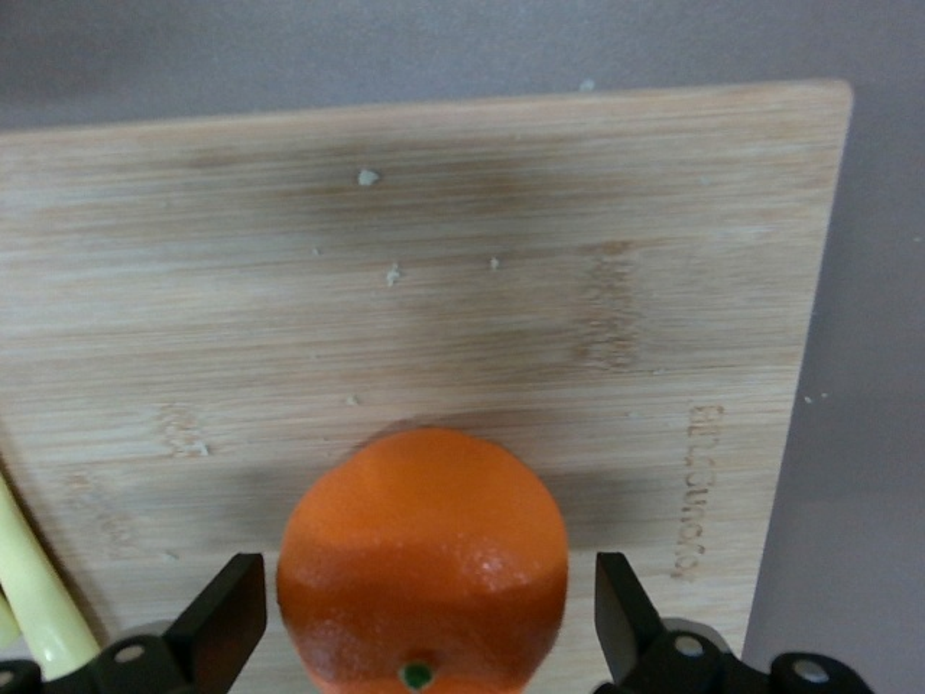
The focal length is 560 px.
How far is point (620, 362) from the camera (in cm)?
15.5
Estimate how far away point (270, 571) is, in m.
0.183
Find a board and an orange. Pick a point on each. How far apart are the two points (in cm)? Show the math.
Board: at (570, 278), depth ≈ 14.5 cm
Orange: at (422, 574), depth ≈ 12.1 cm
Difference across the image ≈ 7.6 cm
Depth difference = 14.5 - 12.1 = 2.4 cm
Total distance = √(difference across the image² + depth difference²) = √(7.6² + 2.4²) = 8.0 cm
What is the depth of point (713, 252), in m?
0.143
